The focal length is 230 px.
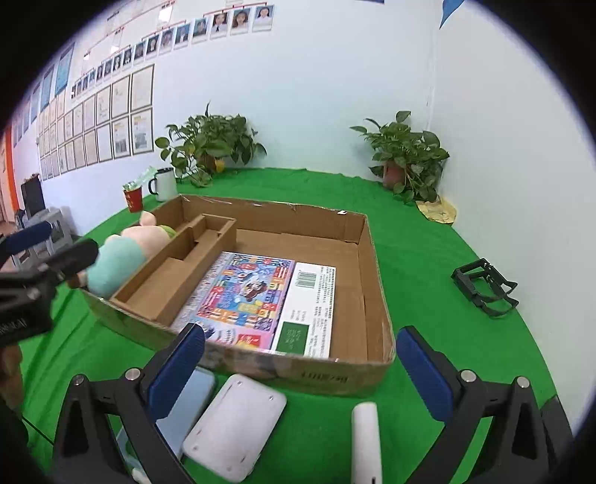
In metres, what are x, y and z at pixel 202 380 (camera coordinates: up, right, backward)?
(-0.135, -0.107, -0.209)

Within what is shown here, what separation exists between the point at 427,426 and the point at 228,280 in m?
0.313

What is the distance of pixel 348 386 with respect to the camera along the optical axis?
196 mm

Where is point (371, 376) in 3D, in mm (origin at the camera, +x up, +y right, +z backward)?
(-109, 65, -182)

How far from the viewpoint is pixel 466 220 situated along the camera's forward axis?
59.4 centimetres

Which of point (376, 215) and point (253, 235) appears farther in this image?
point (376, 215)

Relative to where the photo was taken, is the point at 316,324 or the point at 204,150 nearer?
the point at 316,324

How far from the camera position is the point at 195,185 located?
2.733 feet

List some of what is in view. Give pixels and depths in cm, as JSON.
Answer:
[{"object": "green table", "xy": [428, 261], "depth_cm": 46.7}, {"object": "white stick", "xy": [367, 443], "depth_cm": 14.1}, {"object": "white slab", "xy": [234, 428], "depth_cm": 15.6}]

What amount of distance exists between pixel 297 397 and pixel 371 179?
3.636 feet

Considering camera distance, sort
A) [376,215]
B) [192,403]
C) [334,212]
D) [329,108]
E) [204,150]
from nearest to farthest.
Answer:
[192,403] → [334,212] → [376,215] → [204,150] → [329,108]

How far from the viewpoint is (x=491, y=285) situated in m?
0.381

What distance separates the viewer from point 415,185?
2.632 ft

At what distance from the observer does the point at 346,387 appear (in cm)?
19.8

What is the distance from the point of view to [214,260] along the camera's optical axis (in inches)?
13.36

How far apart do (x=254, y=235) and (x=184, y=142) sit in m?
0.775

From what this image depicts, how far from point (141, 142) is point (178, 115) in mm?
351

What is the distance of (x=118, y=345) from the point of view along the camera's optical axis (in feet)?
0.726
